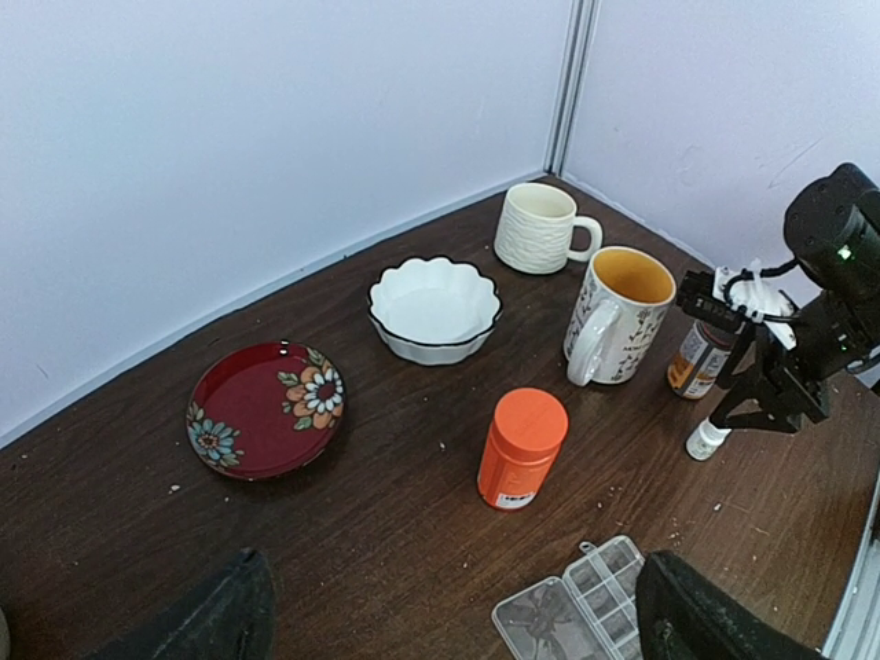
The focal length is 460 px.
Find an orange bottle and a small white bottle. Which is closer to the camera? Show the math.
Orange bottle: at (530, 425), depth ≈ 30.6 cm
Small white bottle: at (695, 446), depth ≈ 40.4 cm
Compare the depths: 30.6 < 40.4
Closer: orange bottle
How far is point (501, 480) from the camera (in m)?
0.34
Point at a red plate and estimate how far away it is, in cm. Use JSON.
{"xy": [264, 411], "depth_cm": 41.2}
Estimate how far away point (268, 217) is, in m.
0.50
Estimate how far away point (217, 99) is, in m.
0.38
